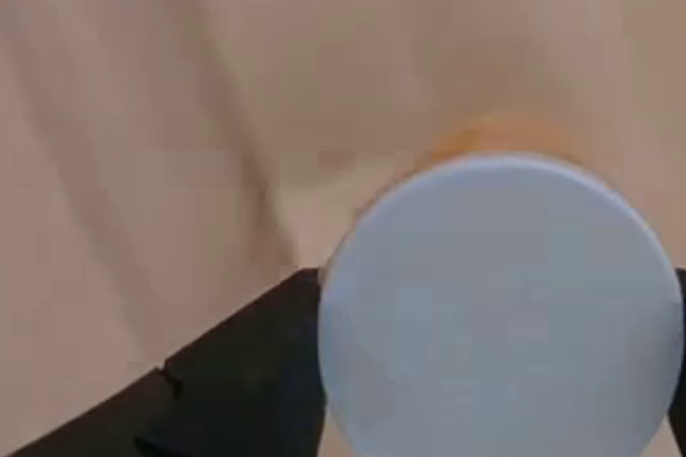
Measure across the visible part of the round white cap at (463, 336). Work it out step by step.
True size ≈ 4.1 cm
Edge pixels: (321, 336), (682, 336)
Apparent size = 682 - 321 = 361 px
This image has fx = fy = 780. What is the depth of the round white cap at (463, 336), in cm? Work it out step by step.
Depth = focal length · true size / apparent size = 780 · 4.1 / 361 = 8.9 cm
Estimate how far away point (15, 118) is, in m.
0.17
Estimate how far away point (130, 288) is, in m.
0.18
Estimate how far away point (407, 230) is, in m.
0.09
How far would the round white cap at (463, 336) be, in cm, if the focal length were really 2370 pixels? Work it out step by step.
Depth = focal length · true size / apparent size = 2370 · 4.1 / 361 = 26.9 cm
